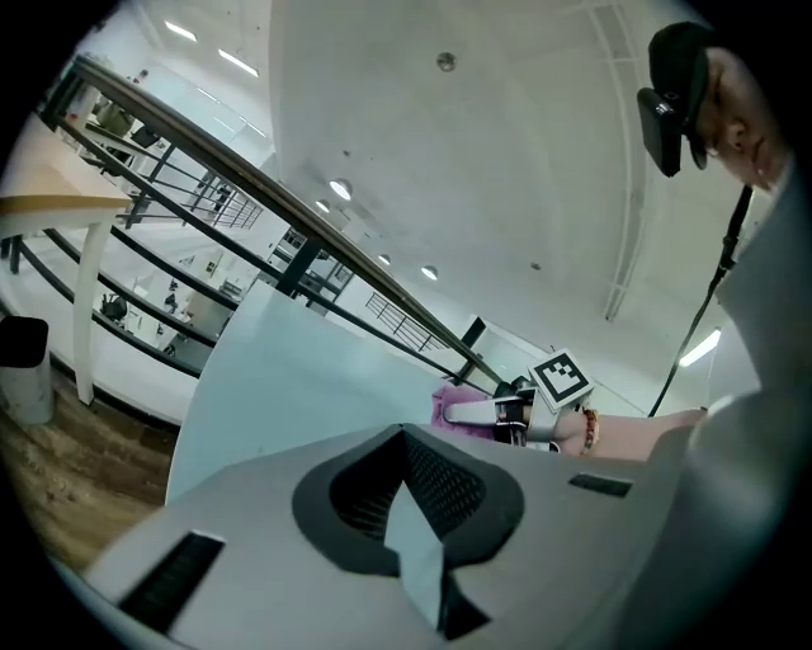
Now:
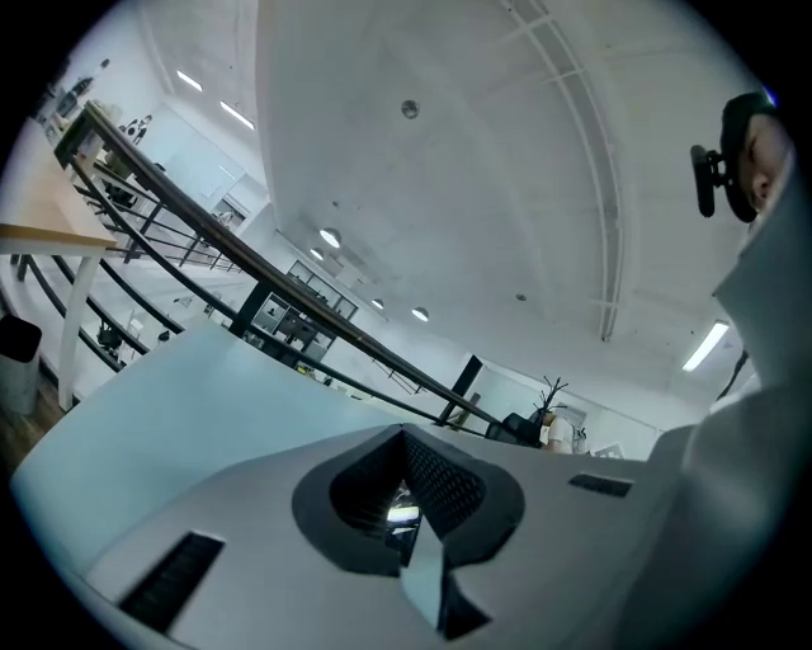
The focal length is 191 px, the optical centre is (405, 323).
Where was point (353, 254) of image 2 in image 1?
[360, 207]
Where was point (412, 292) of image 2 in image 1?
[422, 249]
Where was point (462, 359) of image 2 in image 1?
[467, 320]
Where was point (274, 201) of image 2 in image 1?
[279, 151]
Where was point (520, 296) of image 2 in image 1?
[535, 265]
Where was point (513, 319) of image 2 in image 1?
[522, 286]
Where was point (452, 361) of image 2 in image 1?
[457, 320]
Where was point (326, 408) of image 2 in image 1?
[384, 367]
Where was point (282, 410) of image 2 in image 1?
[359, 373]
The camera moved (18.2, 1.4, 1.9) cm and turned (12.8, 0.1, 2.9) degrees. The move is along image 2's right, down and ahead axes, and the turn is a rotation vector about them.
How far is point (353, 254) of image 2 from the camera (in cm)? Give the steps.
Same point in image 1: (360, 207)
Lens distortion: too large to triangulate
Depth by eye ≈ 517.1 cm
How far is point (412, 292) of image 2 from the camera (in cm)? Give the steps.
Same point in image 1: (422, 249)
Lens distortion: small
With the camera's turn undone = (422, 249) rotated by (-12.8, -0.1, -2.9) degrees = (418, 294)
Shift in x = 418 − 412 = 6 px, too small to triangulate
Depth by eye ≈ 525.2 cm
